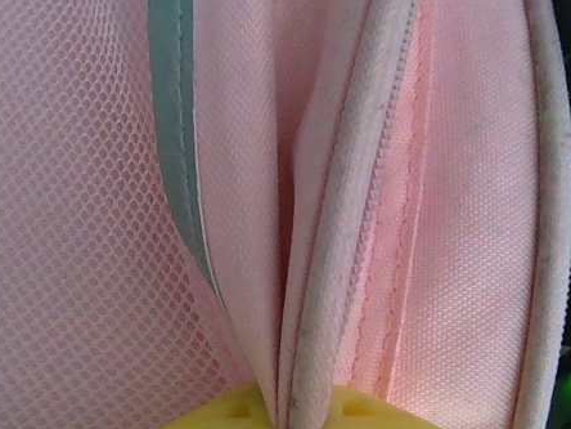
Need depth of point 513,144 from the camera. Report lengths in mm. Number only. 98
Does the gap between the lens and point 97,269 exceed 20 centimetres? No.
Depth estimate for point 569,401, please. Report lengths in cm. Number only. 13.8
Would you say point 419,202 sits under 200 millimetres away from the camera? Yes.
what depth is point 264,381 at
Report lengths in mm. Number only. 81
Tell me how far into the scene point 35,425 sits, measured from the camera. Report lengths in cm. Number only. 10.1
